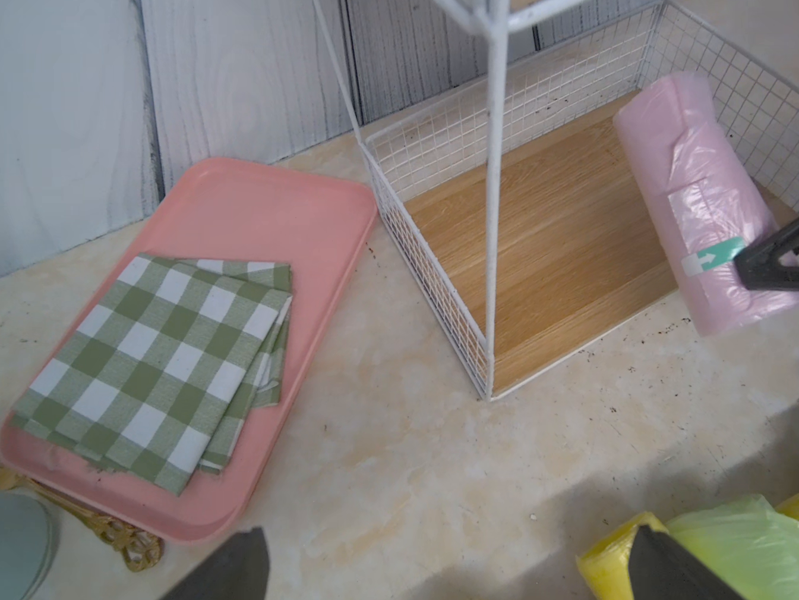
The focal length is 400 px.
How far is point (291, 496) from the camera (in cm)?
27.4
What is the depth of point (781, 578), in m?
0.18
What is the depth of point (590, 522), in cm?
25.3
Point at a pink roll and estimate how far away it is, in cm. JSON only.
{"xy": [709, 213], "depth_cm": 20.5}
